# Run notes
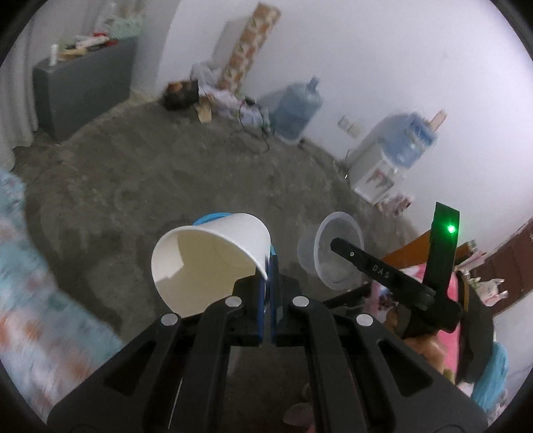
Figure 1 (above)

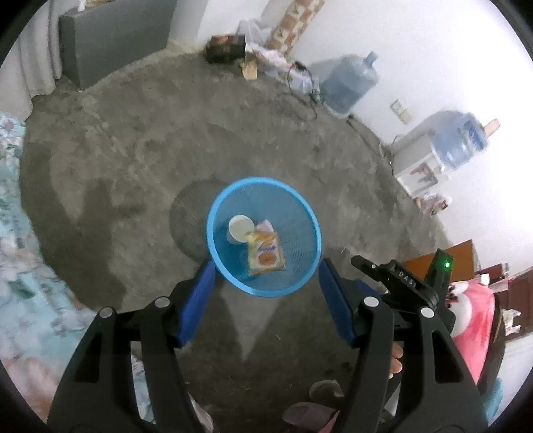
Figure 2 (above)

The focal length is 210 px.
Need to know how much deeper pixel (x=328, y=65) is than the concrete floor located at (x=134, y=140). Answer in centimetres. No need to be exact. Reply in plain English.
It's 50cm farther away.

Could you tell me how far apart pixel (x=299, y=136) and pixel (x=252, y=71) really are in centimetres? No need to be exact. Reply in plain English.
I'd say 48cm.

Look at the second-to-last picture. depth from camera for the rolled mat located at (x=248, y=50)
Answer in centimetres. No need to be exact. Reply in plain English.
101cm, roughly.

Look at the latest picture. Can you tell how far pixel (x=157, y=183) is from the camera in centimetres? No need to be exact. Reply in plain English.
55cm, roughly.

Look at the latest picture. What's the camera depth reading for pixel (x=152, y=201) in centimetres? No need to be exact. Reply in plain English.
53cm, roughly.

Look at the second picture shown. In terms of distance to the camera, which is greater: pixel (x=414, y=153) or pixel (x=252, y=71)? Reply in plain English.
The farther one is pixel (x=414, y=153).

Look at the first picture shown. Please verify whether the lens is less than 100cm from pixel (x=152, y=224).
yes

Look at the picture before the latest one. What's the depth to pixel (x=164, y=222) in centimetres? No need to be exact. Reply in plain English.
Roughly 68cm from the viewpoint.

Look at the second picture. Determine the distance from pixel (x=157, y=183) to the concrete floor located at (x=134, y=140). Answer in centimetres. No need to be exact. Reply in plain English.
Somewhere around 20cm.

